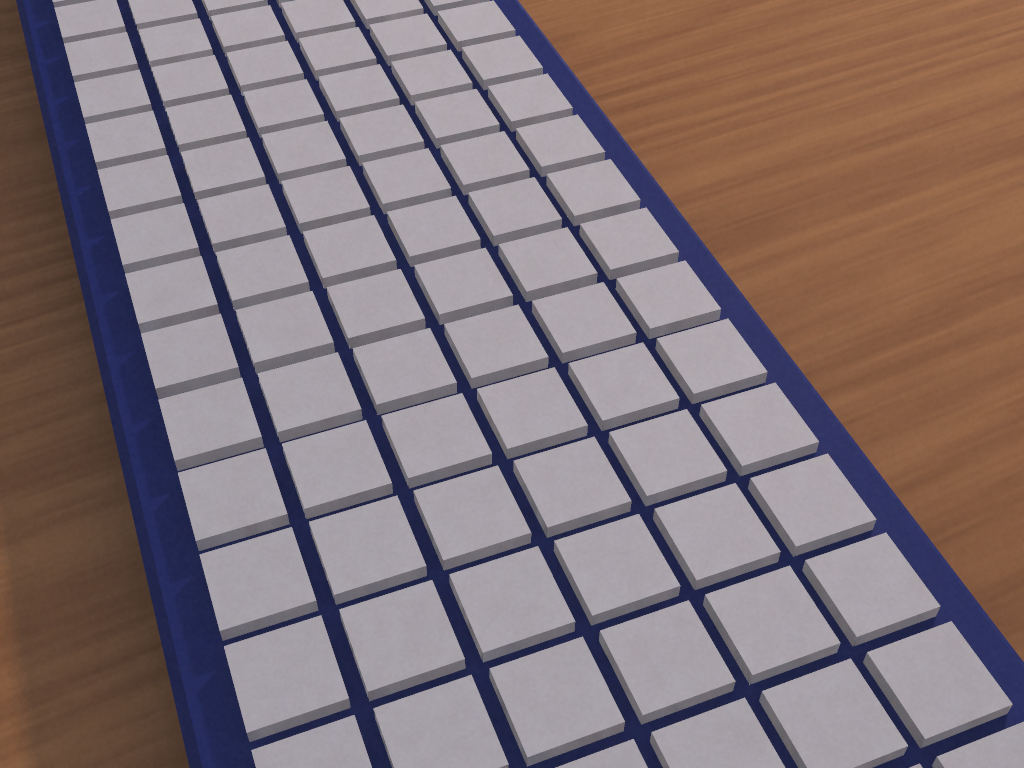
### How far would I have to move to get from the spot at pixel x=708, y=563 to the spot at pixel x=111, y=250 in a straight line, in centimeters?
15

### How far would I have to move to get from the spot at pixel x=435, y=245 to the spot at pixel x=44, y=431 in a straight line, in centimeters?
9

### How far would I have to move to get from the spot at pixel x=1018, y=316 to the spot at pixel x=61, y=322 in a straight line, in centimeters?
21

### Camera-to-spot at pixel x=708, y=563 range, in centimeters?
21

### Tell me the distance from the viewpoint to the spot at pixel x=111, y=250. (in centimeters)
27

